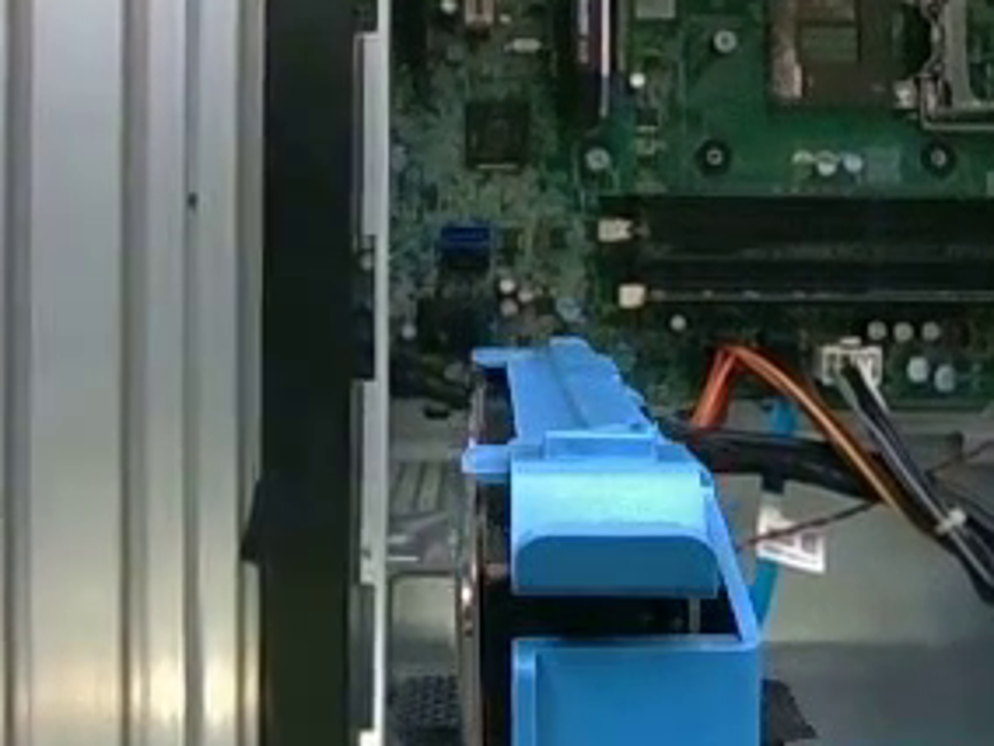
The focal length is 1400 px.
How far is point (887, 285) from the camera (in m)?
0.45
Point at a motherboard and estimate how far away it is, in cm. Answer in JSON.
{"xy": [757, 15], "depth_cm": 46.1}
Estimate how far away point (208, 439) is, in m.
0.47
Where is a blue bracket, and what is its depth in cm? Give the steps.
Pixel: (631, 726)
Edge pixels: (513, 662), (757, 639)
Size in pixels = sqrt((757 - 513)^2 + (662 - 639)^2) = 245 px
True size: about 2.0 cm
Depth = focal length * true size / size in pixels = 1400 * 2.0 / 245 = 11.4 cm
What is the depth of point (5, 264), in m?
0.47
